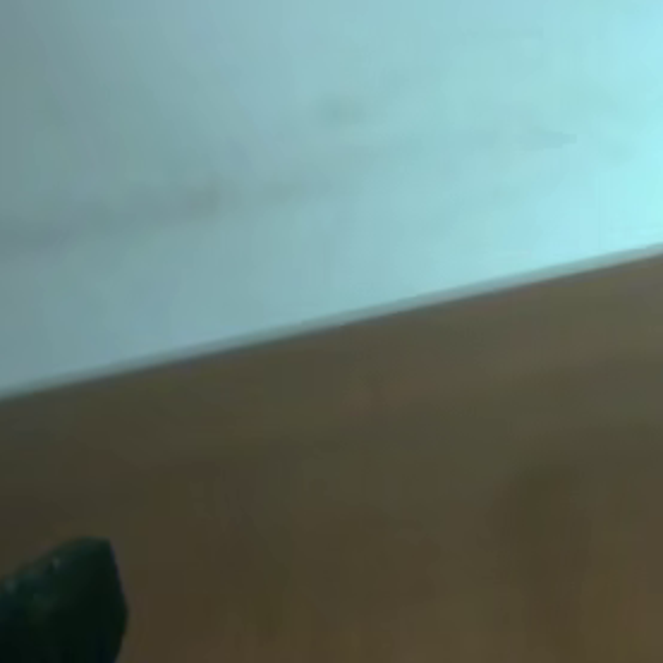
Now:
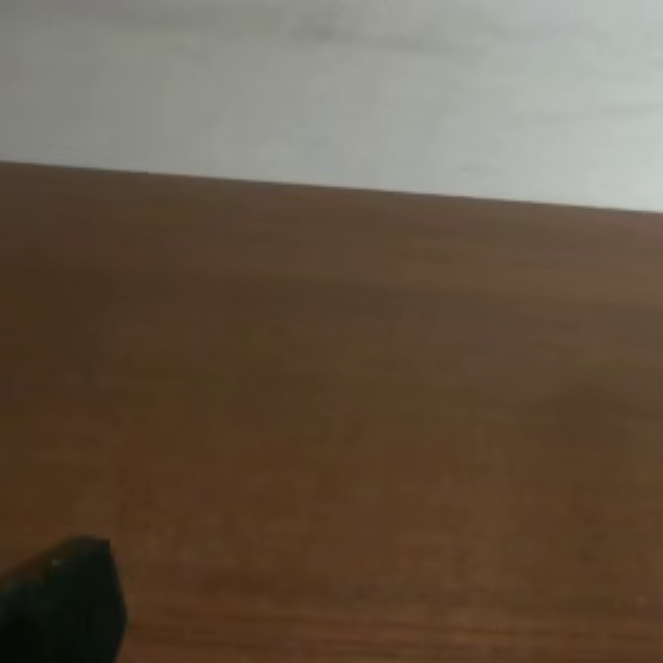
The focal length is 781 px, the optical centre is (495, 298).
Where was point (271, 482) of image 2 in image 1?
[264, 655]
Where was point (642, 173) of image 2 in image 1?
[539, 242]
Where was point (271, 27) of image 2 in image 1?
[162, 216]
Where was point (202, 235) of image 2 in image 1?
[150, 427]
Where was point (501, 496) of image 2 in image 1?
[474, 602]
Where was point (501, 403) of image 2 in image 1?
[457, 509]
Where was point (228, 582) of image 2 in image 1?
out of view
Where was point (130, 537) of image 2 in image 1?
out of view
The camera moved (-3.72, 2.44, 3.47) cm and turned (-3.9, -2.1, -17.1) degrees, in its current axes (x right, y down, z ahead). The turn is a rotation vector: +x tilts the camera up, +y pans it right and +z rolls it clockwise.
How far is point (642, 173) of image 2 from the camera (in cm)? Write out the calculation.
Same point in image 1: (539, 242)
Lens distortion: small
Corrected for the turn = (539, 242) rotated by (3.9, 2.1, 17.1) degrees = (590, 209)
Parallax in x = 590 - 642 = -52 px
Pixels from centre = 590 - 495 = 95 px
Depth = (focal length * move right - pixels from centre * move ahead) / parallax = (781 * (-3.72) - 95 * 3.47) / (-52) = (-2905.32 - 329.65) / (-52) = -3234.97 / (-52) = 62.2 cm
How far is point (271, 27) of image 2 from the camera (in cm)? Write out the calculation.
Same point in image 1: (162, 216)
Lens distortion: small
Corrected for the turn = (162, 216) rotated by (3.9, 2.1, 17.1) degrees = (237, 74)
Parallax in y = 74 - 27 = 47 px
Pixels from centre = 74 - 298 = -224 px
Depth = (focal length * move down - pixels from centre * move ahead) / parallax = (781 * 2.44 - (-224) * 3.47) / 47 = (1905.64 - (-777.28)) / 47 = 2682.92 / 47 = 57.1 cm
